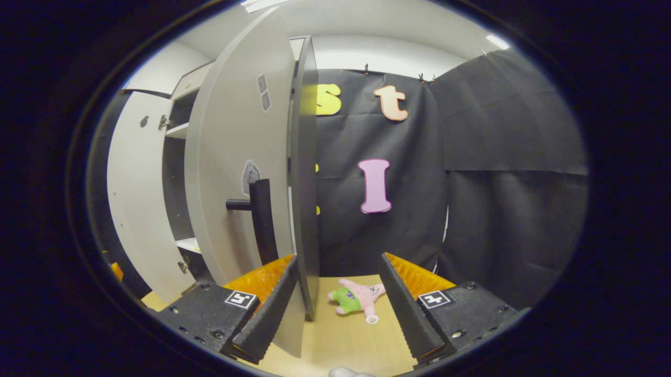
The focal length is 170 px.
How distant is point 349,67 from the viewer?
81.2 centimetres

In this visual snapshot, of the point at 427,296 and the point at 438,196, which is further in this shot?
the point at 438,196

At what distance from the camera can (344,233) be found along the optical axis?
3.001 feet

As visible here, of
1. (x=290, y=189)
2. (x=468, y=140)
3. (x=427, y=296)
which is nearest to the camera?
(x=427, y=296)

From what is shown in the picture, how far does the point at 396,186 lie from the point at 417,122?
0.46 meters

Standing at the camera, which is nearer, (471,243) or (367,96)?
(471,243)

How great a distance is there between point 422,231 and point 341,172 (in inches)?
25.12

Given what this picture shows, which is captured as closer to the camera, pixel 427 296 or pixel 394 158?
pixel 427 296

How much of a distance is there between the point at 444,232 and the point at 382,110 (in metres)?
0.94

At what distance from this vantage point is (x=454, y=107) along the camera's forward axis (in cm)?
65.6

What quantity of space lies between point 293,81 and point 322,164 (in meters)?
0.60

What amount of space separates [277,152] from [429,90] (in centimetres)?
115.2

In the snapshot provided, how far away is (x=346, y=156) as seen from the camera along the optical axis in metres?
0.89

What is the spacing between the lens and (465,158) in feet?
2.22

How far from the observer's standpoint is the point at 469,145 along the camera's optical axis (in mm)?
629

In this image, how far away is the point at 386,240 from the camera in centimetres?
91.8

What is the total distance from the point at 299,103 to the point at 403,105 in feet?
2.68

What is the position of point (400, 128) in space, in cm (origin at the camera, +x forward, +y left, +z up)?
(85.6, -37.1, 42.4)

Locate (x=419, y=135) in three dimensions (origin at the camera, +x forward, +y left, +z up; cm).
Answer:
(85.3, -49.2, 38.8)

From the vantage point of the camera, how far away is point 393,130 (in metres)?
0.86

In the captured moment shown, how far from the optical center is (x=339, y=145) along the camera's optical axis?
88.2 centimetres

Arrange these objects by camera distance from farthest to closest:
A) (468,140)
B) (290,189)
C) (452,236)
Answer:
(452,236) → (468,140) → (290,189)

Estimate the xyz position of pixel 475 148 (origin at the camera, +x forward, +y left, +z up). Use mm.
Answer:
(598, -702, 251)
